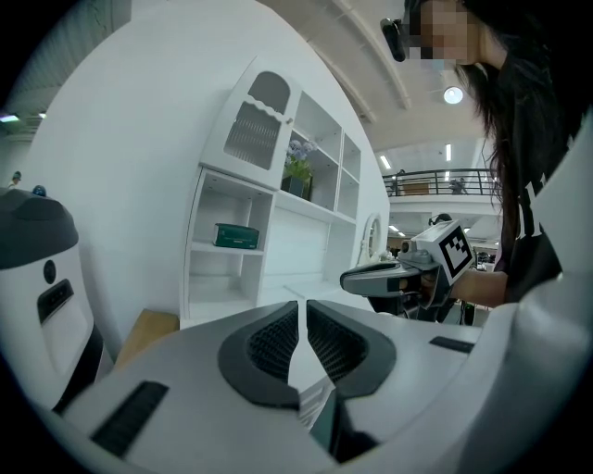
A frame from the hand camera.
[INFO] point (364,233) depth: 169.7cm
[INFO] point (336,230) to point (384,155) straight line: 547.8cm
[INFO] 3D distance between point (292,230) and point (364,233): 116.2cm
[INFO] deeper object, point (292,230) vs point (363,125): point (363,125)
